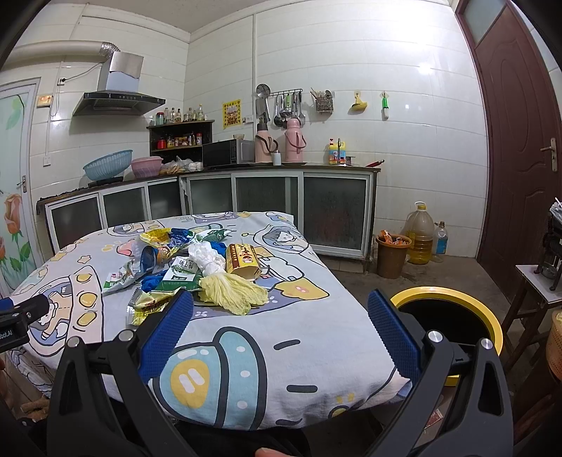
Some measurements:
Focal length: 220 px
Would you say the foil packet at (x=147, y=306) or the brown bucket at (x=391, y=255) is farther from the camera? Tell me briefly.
That would be the brown bucket.
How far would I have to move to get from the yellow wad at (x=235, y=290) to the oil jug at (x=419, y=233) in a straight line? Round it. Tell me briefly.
Close to 169 cm.
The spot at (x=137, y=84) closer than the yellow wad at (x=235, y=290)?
no
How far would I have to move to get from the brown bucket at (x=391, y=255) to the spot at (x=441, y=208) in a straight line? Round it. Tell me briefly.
About 81 cm apart.
